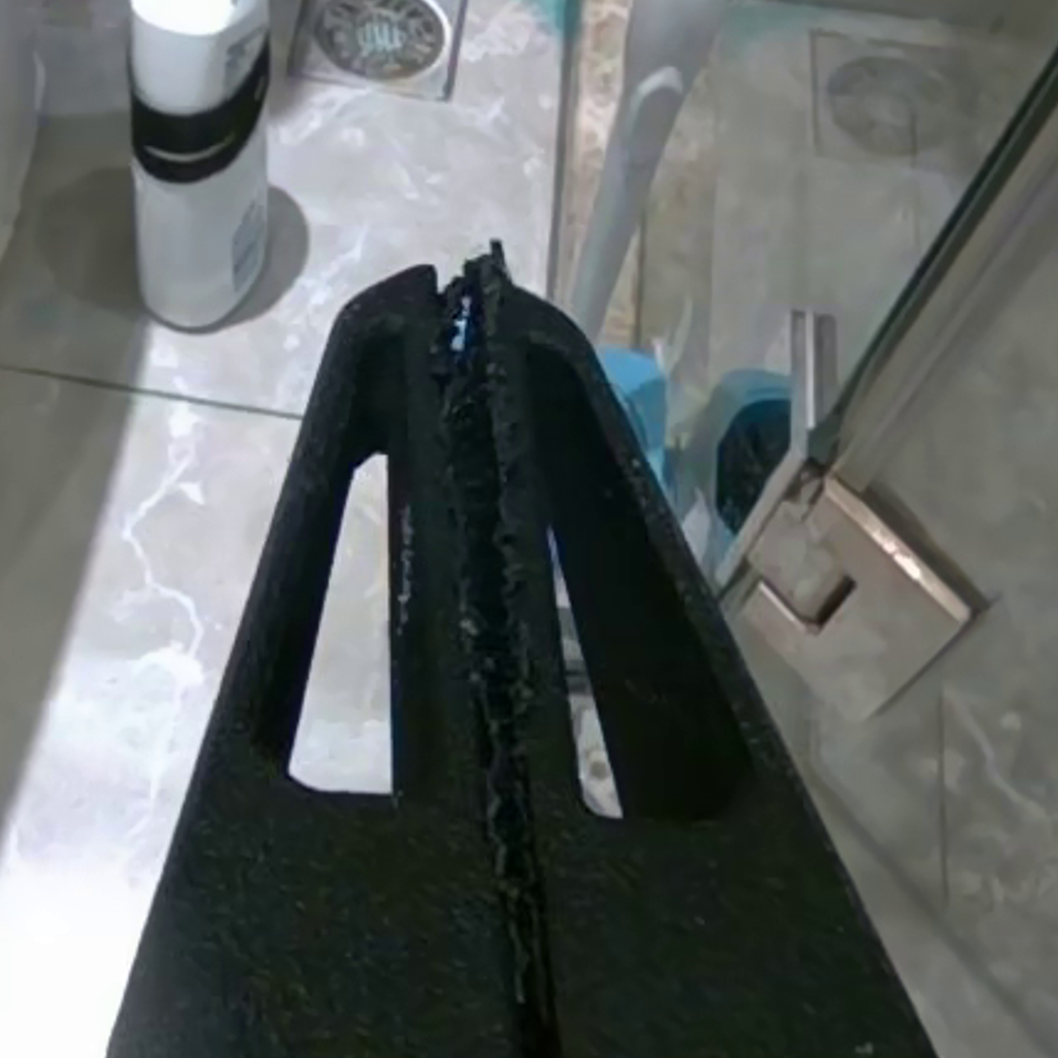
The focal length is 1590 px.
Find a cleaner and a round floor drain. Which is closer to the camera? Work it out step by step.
Cleaner: pixel (196, 48), depth ≈ 67.5 cm
Round floor drain: pixel (381, 35), depth ≈ 95.7 cm
Compare the depths: 67.5 < 95.7
Answer: cleaner
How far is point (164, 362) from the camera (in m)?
0.833
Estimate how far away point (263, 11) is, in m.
0.693
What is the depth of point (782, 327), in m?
0.497
